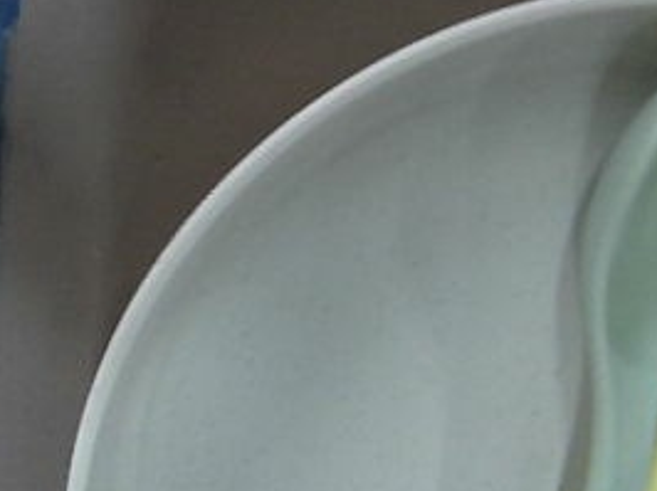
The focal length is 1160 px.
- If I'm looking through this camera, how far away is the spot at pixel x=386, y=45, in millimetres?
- Roughly 208 millimetres from the viewpoint.
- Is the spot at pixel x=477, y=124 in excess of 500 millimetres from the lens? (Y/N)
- N
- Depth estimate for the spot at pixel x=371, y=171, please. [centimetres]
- It's roughly 21.5 centimetres from the lens.
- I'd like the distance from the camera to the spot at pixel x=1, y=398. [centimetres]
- About 21.5 centimetres.
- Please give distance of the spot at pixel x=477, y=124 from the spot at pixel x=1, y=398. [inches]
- Best guess: 4.1 inches.
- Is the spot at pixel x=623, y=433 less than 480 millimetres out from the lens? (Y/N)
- Y
